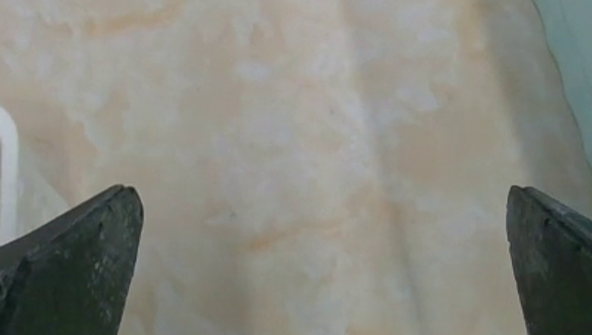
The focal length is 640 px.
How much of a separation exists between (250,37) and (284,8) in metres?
0.024

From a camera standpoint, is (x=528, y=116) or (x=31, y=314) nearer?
(x=31, y=314)

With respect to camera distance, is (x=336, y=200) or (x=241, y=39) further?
(x=241, y=39)

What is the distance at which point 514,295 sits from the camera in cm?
27.7

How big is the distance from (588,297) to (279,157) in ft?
0.674

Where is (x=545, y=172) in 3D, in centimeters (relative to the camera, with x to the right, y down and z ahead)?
(11.6, 0.2, 29.5)

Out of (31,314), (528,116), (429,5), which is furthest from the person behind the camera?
(429,5)

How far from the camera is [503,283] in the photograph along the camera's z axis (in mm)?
279

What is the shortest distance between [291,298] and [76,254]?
0.173m

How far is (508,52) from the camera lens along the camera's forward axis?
0.316 meters

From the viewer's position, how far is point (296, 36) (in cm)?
32.1

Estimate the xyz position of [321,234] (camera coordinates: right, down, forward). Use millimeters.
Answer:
(11, 29, 288)

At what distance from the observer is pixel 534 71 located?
1.024 ft

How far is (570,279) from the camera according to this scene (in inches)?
4.35

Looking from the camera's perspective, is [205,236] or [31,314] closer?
[31,314]

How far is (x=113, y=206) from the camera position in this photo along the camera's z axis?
0.134 meters

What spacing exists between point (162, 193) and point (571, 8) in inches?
7.86

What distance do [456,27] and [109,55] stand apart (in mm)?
175

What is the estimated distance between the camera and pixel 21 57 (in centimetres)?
31.8

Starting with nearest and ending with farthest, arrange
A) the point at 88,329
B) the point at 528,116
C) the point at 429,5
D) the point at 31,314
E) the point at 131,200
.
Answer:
the point at 31,314 → the point at 88,329 → the point at 131,200 → the point at 528,116 → the point at 429,5

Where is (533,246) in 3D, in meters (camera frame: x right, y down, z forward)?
(0.048, 0.016, 0.130)

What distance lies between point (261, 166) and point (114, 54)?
0.311 feet

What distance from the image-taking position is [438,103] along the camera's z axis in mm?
308
